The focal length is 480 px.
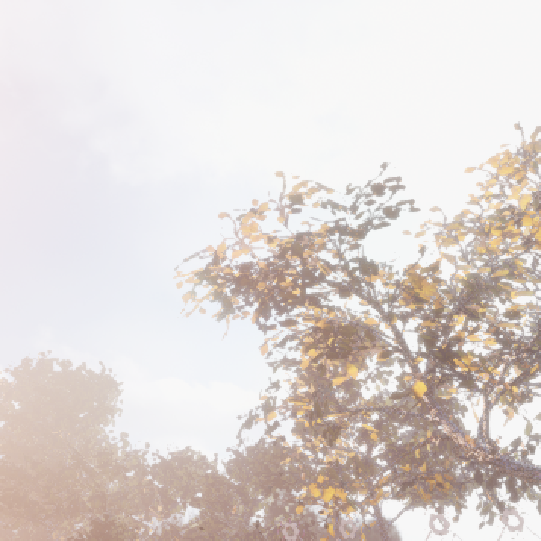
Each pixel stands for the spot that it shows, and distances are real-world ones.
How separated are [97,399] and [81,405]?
8.63 ft

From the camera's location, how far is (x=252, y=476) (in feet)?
188

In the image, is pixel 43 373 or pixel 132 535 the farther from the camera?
pixel 43 373

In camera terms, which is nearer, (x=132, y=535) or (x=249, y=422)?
(x=249, y=422)

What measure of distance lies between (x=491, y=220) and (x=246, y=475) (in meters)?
39.3

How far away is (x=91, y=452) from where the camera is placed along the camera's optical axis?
64350 millimetres

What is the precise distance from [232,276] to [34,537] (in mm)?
61200

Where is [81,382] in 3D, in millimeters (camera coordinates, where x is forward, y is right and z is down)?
(58105, -23588, 13518)

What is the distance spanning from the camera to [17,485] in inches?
2069

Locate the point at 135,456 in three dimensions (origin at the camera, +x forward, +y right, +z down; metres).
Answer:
(58.87, -16.72, 22.06)

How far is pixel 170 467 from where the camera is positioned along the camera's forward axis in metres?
66.8

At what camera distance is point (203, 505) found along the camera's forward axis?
57.3 meters

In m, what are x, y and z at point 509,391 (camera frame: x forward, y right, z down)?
(38.32, 16.32, 8.20)

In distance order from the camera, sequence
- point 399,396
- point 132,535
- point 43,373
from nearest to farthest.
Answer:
point 399,396 → point 132,535 → point 43,373

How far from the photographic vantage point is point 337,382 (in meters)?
34.9

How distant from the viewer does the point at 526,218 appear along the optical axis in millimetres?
37497

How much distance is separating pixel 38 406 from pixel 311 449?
103 feet

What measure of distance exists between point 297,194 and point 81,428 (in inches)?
1711

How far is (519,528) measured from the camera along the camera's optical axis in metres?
19.8

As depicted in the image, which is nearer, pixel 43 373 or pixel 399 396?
pixel 399 396

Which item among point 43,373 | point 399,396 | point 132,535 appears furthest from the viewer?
point 43,373

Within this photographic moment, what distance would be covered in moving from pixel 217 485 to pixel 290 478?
11235 millimetres

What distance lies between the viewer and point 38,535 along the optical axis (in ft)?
231
